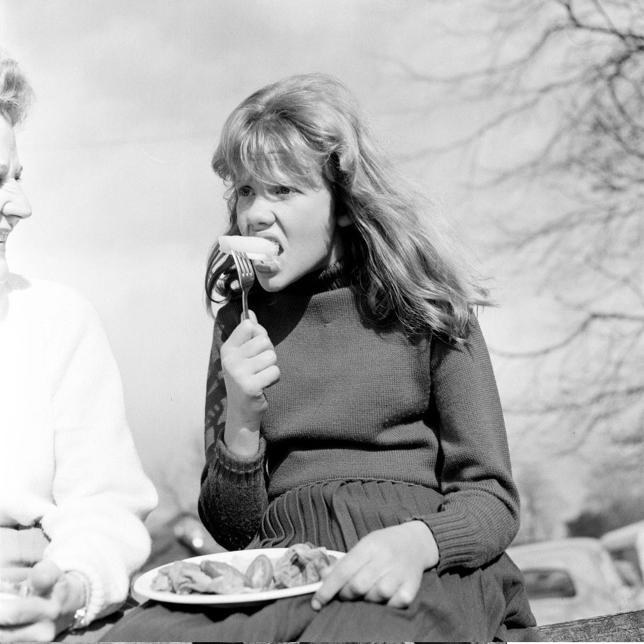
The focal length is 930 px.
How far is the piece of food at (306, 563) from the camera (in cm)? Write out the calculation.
Opposite edges: (273, 571), (333, 559)
Physical size ≈ 8.0 cm
Apparent size = √((333 - 273)² + (571 - 559)²) = 61 px
Distance = focal length · physical size / apparent size = 930 · 8.0 / 61 = 122.0 cm
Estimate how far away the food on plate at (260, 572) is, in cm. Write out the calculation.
Opposite edges: (260, 554), (260, 590)
Physical size ≈ 4.6 cm
Apparent size = 590 - 554 = 36 px
Distance = focal length · physical size / apparent size = 930 · 4.6 / 36 = 118.8 cm
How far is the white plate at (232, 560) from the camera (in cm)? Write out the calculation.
Opposite edges: (136, 577), (342, 557)
Physical size ≈ 25.3 cm
Apparent size = √((342 - 136)² + (577 - 557)²) = 207 px
Distance = focal length · physical size / apparent size = 930 · 25.3 / 207 = 113.7 cm
